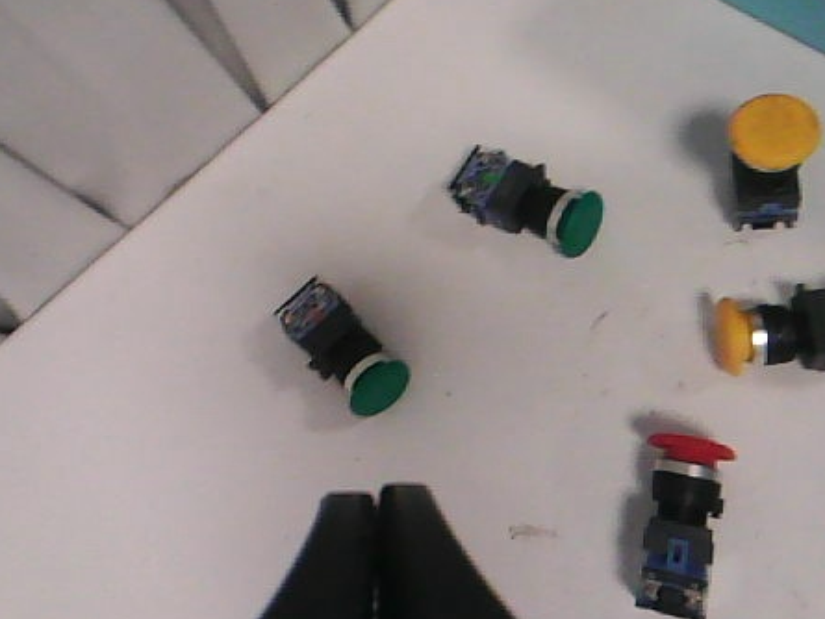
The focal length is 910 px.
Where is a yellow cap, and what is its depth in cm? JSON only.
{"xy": [774, 130], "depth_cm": 41.3}
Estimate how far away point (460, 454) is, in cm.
48.3
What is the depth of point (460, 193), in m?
0.511
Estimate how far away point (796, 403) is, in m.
0.442
